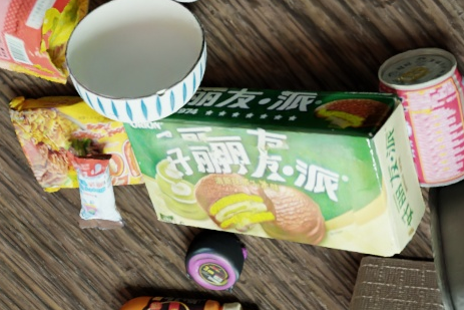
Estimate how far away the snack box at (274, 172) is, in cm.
77.1
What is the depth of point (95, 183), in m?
0.84
